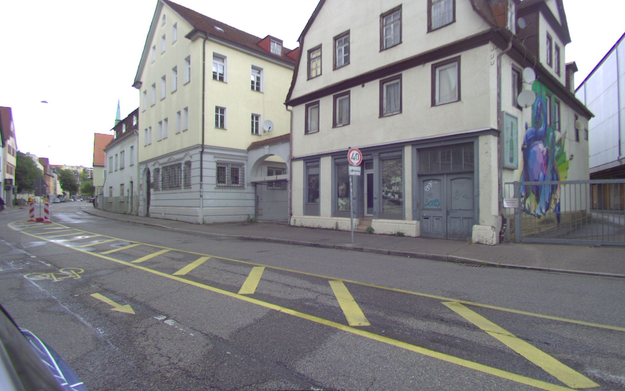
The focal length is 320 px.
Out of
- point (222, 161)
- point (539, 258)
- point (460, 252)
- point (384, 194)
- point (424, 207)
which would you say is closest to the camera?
point (539, 258)

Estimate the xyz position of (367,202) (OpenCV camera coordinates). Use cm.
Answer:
(273, 37, 1482)

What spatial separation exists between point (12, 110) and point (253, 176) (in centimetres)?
4986

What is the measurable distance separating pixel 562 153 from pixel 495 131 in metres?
8.61

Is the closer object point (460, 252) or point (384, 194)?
point (460, 252)

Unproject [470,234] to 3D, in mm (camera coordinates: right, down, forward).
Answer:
(5610, 1325, 11179)

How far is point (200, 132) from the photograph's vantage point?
1892 centimetres

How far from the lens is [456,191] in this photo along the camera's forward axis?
38.0 ft

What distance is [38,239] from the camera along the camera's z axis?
12.3 meters

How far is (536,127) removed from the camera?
44.7 ft

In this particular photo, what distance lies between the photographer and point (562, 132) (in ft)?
53.8

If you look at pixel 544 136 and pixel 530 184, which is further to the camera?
pixel 544 136

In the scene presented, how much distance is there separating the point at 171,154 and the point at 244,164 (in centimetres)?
544

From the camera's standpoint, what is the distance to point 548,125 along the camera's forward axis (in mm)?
14707

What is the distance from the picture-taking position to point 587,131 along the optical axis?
2051cm

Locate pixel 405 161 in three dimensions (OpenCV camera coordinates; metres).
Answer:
(3.85, -1.27, 12.84)

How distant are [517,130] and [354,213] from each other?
6.84 m

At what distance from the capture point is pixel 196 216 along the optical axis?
18969mm

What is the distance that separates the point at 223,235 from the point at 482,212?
34.2 ft

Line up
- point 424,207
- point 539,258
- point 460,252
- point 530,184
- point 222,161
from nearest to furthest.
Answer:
point 539,258, point 460,252, point 530,184, point 424,207, point 222,161

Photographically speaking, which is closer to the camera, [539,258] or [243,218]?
[539,258]

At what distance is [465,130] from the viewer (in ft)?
36.6

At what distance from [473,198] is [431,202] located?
4.97 feet
